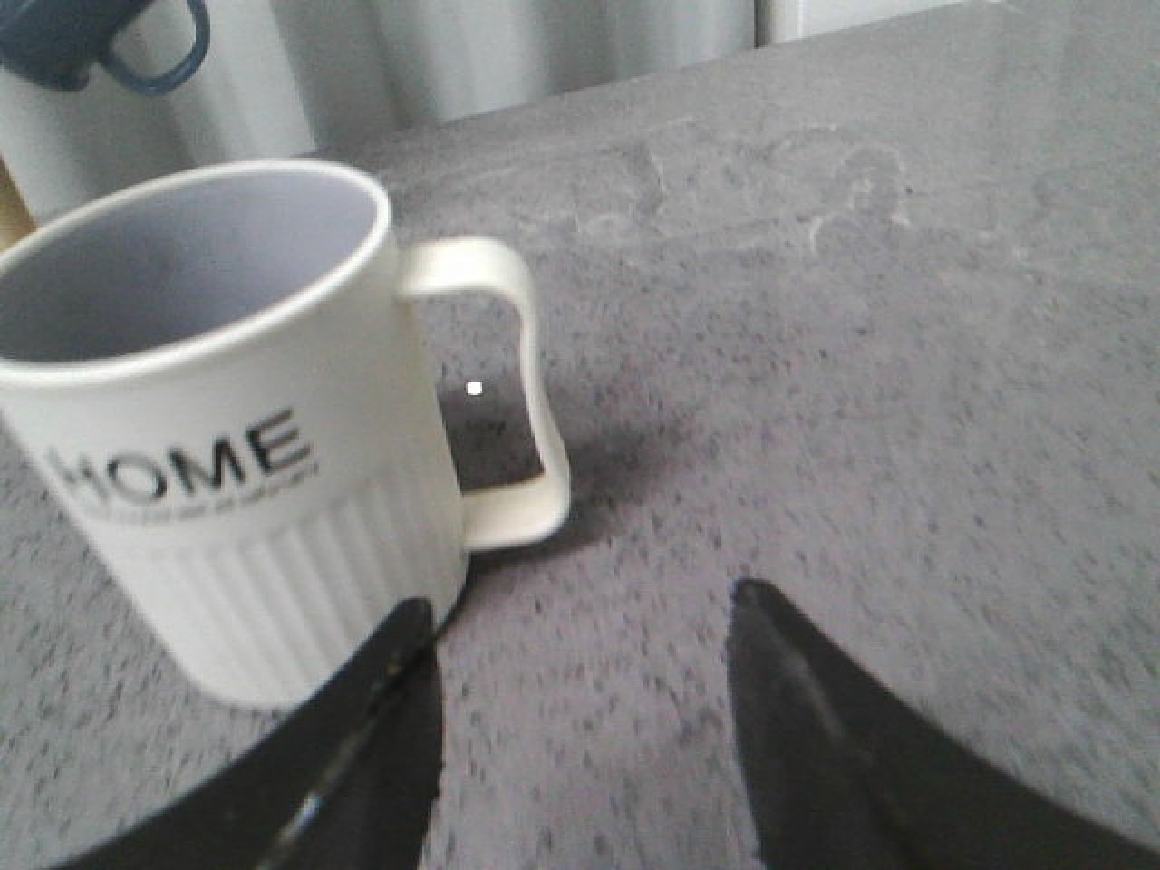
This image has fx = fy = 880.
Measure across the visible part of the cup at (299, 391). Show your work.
True size ≈ 9.5 cm
Opposite edges: (73, 520), (524, 264)
Apparent size = sqrt((524 - 73)^2 + (520 - 264)^2) = 519 px
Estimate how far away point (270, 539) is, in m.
0.162
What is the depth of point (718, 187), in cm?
38.5
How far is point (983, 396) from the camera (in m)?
0.249
